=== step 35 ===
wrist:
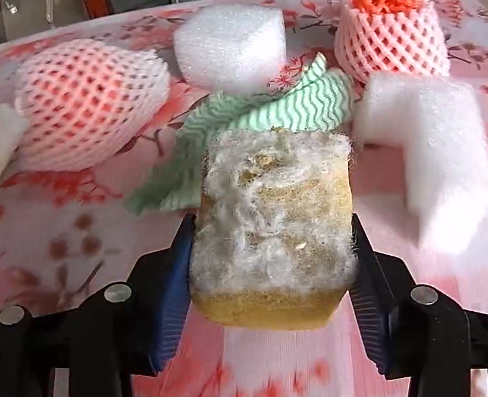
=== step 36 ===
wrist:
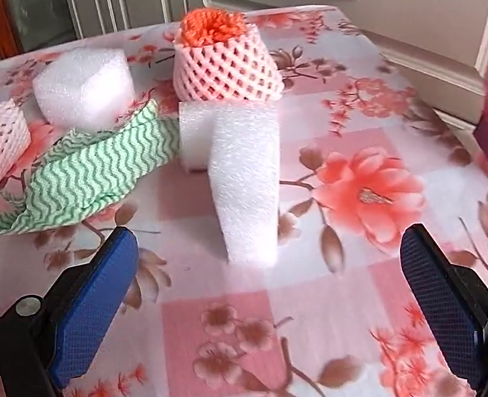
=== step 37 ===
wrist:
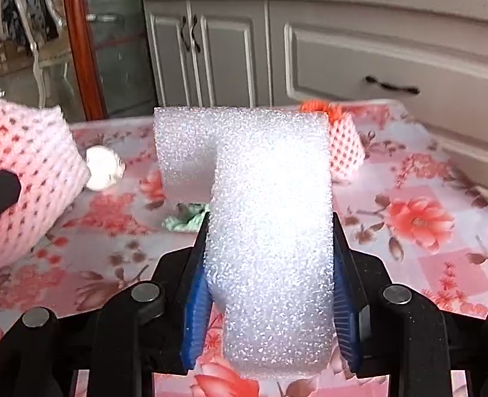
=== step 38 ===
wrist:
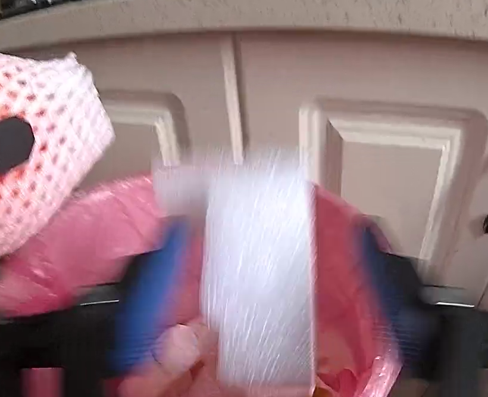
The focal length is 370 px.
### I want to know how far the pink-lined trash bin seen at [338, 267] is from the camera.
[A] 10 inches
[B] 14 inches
A

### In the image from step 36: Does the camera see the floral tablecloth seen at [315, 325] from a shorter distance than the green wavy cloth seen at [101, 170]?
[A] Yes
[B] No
A

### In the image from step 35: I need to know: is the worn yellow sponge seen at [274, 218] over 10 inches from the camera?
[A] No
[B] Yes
A

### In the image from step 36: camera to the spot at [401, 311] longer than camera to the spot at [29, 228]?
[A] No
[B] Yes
A

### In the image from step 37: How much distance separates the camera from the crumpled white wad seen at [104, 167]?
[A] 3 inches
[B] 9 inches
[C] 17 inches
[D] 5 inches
C

